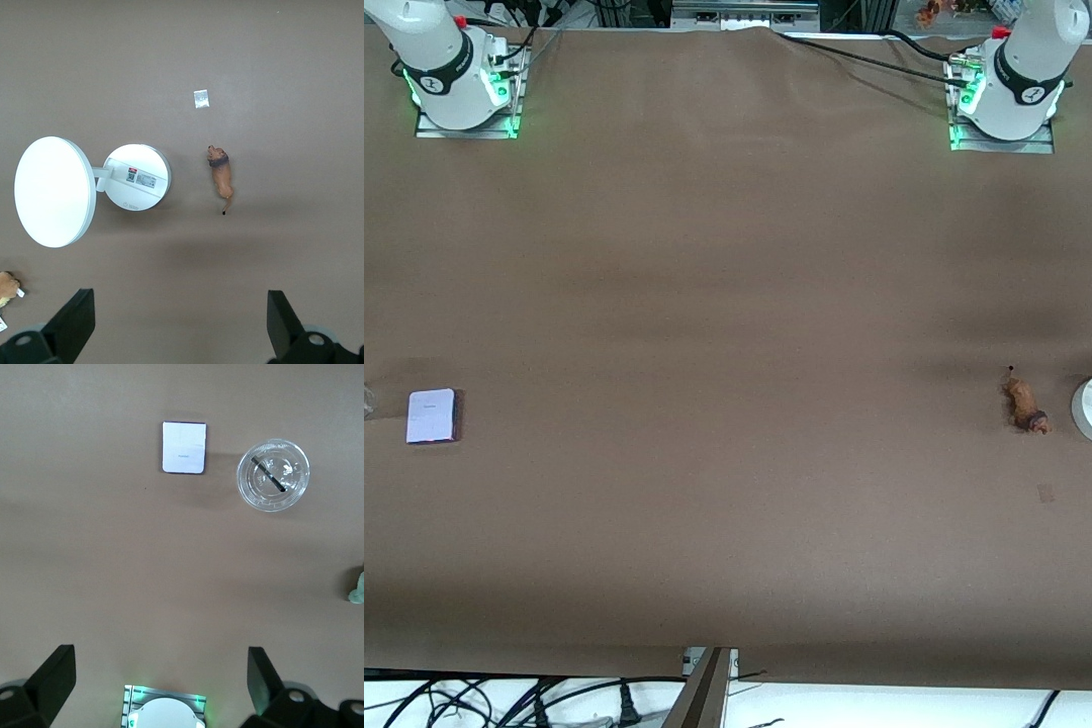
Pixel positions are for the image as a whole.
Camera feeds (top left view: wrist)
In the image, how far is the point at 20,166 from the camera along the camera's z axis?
33.6 cm

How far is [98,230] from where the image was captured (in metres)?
0.572

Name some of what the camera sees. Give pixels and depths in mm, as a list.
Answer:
- paper scrap (202, 99): 521 mm
- lion statue (221, 174): 479 mm
- disc (137, 175): 522 mm

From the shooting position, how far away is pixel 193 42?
510 mm

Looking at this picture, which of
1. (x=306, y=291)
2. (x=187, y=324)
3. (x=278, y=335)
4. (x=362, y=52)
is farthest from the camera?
(x=187, y=324)

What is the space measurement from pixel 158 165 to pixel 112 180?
3.36 inches

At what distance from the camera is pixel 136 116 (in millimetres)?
537

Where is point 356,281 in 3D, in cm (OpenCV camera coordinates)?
(32.7, 18.8, 52.7)

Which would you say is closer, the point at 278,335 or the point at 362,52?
the point at 278,335

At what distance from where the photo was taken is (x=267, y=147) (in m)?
0.518

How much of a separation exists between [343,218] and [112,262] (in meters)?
0.441

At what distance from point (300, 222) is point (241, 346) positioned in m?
0.272

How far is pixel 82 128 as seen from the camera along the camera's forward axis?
1.808 ft

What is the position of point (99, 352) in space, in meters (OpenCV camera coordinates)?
(-0.169, 0.348, 0.604)

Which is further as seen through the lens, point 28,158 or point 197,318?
point 197,318

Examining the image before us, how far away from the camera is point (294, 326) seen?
0.111 metres

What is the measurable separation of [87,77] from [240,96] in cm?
27.6

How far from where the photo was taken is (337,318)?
539 mm
